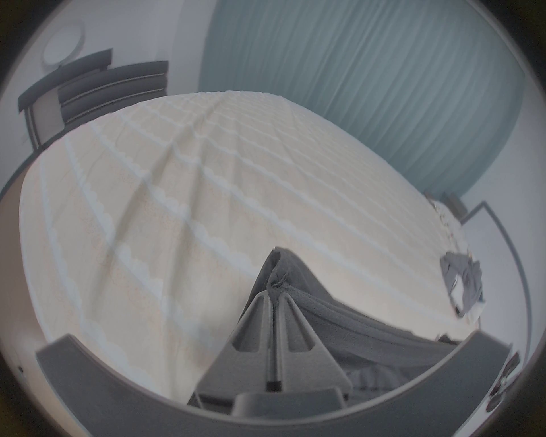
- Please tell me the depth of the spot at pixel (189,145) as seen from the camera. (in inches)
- 9.1 in
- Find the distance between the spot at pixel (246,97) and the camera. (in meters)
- 0.588 m
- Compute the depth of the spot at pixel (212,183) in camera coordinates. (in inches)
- 7.8 in
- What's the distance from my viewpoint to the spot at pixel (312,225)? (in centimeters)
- 21.8 cm
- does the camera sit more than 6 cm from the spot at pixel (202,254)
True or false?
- true
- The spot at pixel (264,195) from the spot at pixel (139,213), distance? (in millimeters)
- 167 mm
